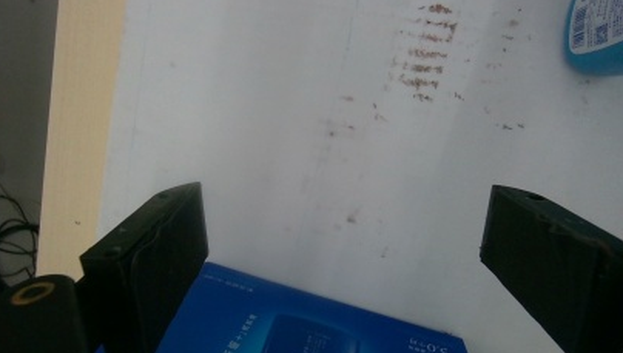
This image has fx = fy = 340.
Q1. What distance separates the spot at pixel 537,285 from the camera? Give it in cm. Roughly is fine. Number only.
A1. 7

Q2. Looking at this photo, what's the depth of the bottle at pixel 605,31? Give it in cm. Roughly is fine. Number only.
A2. 20

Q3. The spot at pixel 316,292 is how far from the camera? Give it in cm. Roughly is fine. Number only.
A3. 31

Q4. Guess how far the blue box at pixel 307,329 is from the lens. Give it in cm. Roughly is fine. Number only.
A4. 25

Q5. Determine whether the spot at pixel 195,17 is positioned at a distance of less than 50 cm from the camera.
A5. yep

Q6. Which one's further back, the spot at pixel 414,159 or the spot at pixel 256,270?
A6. spot at pixel 256,270

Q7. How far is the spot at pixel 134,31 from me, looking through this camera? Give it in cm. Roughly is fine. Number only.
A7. 30

